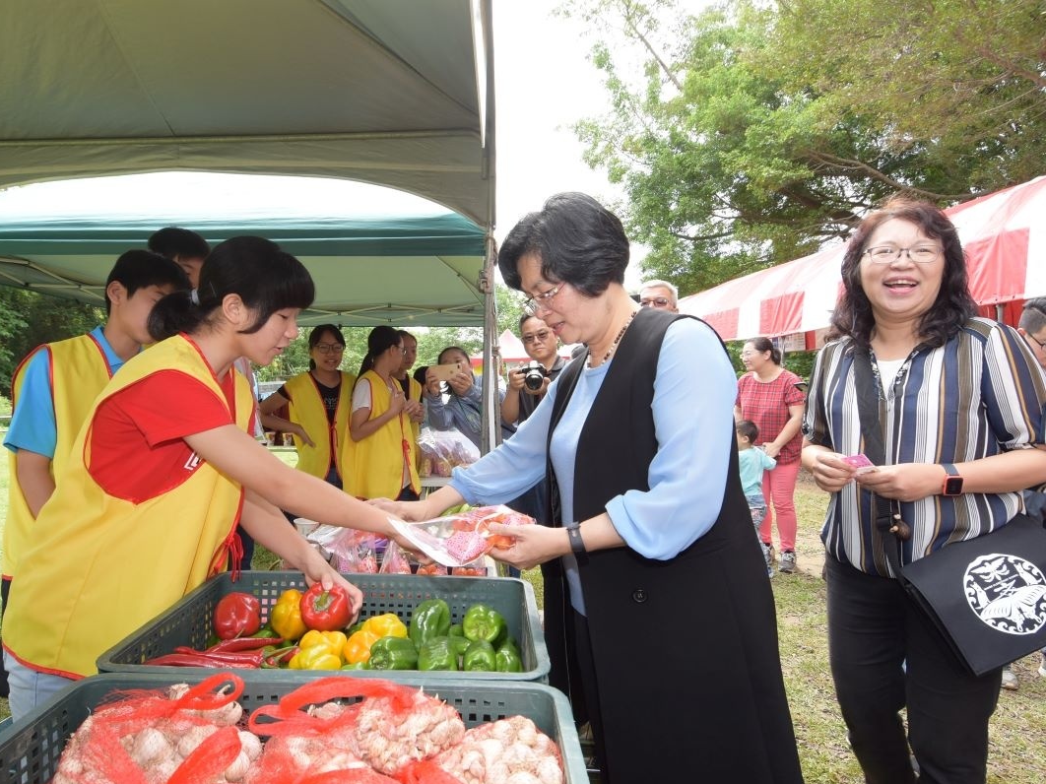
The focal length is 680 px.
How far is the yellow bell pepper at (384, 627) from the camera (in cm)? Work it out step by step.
Endpoints: (361, 625), (406, 625)
True size ≈ 13.7 cm
Size in the image = 406 - 361 = 45 px
Distance from the camera = focal length · true size / size in the image = 680 · 13.7 / 45 = 207.0 cm
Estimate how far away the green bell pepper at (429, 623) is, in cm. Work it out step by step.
Endpoints: (420, 603), (420, 647)
True size ≈ 13.2 cm
Size in the image = 647 - 603 = 44 px
Distance from the camera = focal length · true size / size in the image = 680 · 13.2 / 44 = 204.0 cm
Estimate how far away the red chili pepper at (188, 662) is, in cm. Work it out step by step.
Endpoints: (144, 662), (231, 666)
True size ≈ 21.5 cm
Size in the image = √((231 - 144)² + (666 - 662)²) = 87 px
Distance from the camera = focal length · true size / size in the image = 680 · 21.5 / 87 = 168.0 cm
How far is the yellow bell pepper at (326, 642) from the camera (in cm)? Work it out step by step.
Endpoints: (299, 647), (347, 642)
True size ≈ 13.7 cm
Size in the image = √((347 - 299)² + (647 - 642)²) = 48 px
Distance from the camera = focal length · true size / size in the image = 680 · 13.7 / 48 = 194.1 cm
